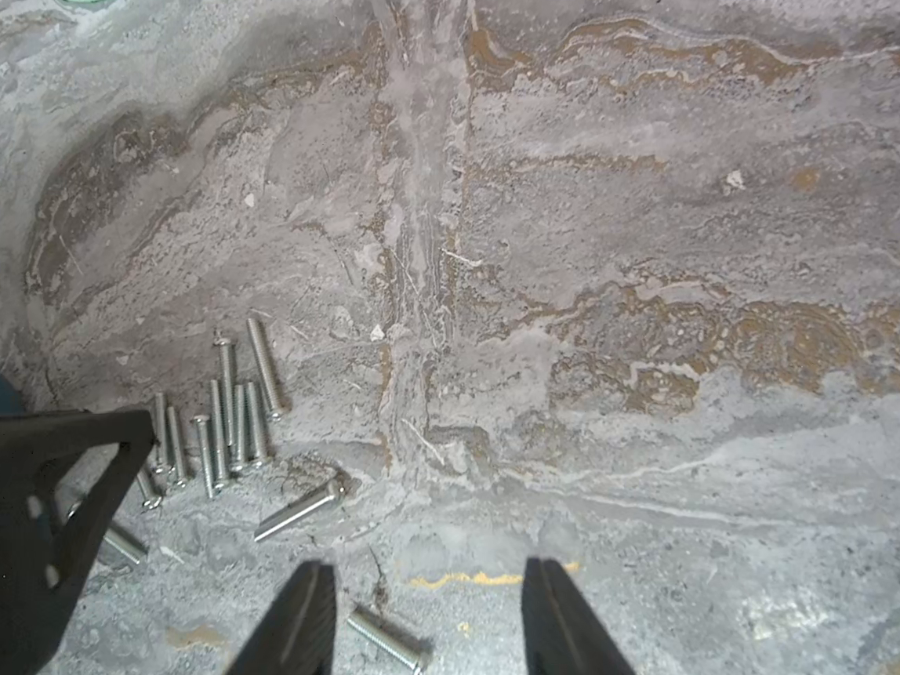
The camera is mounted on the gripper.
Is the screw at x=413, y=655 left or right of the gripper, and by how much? left 1 centimetre
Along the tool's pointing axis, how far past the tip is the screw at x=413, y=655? 6 centimetres
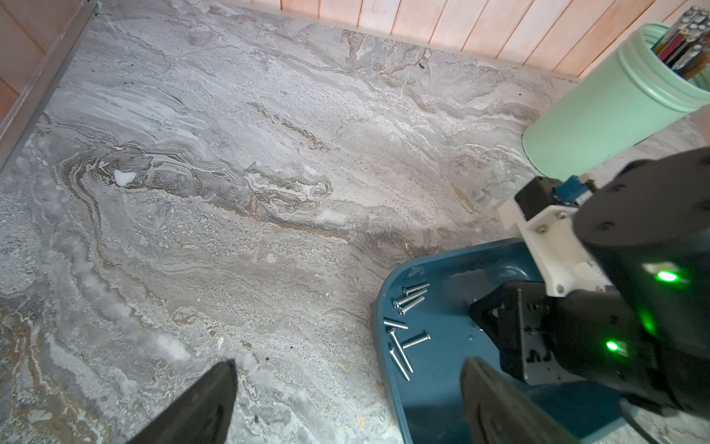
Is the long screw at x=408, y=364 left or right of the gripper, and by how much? right 6 centimetres
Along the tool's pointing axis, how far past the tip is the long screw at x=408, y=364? 10 centimetres
